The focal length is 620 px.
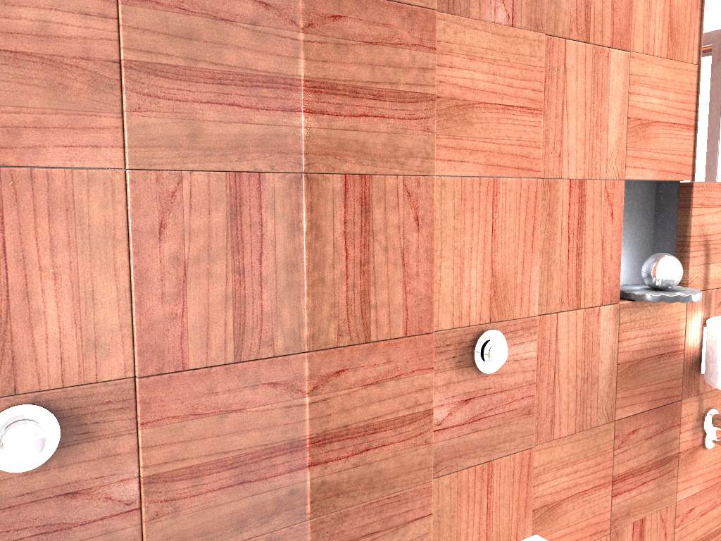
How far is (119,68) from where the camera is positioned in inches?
36.0

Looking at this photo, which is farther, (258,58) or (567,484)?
(258,58)

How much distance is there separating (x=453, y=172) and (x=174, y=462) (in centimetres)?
64

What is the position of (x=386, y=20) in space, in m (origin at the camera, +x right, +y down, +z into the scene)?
(0.04, -0.34, 0.86)

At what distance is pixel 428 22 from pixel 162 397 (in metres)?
0.68

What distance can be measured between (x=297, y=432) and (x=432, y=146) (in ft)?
1.95

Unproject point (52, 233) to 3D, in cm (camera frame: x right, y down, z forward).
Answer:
(-44, -5, 89)

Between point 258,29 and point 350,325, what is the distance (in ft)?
1.65

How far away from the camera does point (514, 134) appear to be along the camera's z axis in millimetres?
676

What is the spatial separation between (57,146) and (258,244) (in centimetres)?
33

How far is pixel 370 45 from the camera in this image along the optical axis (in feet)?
2.92

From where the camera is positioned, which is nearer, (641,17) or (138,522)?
(641,17)

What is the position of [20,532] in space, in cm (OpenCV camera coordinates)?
(-49, 38, 90)

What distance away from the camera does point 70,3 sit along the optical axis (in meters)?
0.87

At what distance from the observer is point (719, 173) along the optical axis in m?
0.50

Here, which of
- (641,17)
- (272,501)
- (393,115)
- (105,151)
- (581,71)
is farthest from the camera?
(272,501)

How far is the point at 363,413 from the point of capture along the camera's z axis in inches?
38.3

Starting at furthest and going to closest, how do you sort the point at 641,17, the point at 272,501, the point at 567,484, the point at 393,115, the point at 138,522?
the point at 272,501
the point at 138,522
the point at 393,115
the point at 567,484
the point at 641,17

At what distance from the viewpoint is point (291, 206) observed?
1077 millimetres

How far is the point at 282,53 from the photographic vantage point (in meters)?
1.04

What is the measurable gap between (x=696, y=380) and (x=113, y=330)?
0.78m

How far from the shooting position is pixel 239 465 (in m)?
1.07

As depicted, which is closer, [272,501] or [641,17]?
[641,17]
